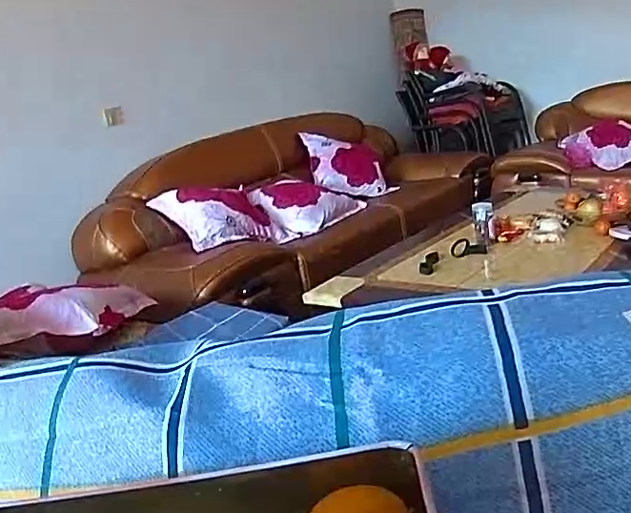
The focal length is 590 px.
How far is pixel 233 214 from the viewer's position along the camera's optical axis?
2270mm

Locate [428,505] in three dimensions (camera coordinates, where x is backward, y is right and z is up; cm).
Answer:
(-16.4, 3.5, -7.5)

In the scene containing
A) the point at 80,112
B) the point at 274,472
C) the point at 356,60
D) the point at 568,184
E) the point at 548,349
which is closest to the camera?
the point at 274,472

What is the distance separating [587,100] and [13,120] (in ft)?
10.298

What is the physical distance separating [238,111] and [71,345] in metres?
2.131

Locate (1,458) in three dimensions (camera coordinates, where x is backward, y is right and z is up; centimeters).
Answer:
(-27.7, -17.6, -10.2)

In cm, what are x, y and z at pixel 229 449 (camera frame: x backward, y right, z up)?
(-24.9, -3.9, -8.5)

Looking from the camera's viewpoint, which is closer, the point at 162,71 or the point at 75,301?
the point at 75,301

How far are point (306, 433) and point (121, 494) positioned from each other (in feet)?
0.278

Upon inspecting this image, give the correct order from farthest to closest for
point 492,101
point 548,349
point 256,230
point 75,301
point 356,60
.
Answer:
1. point 356,60
2. point 492,101
3. point 256,230
4. point 75,301
5. point 548,349

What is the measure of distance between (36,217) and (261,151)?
1153 mm

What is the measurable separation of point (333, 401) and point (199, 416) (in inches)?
2.50

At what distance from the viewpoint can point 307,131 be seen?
3.208m

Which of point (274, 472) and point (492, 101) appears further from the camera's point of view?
point (492, 101)

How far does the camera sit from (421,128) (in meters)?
3.849

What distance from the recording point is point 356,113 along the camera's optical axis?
3.870m

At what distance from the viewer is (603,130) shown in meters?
2.975

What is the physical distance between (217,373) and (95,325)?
118.0 centimetres

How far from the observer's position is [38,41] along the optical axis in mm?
2342

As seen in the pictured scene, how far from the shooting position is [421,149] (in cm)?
397.6

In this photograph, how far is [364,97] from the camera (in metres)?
3.951

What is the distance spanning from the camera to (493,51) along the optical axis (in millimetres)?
3916

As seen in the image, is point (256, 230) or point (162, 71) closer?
point (256, 230)
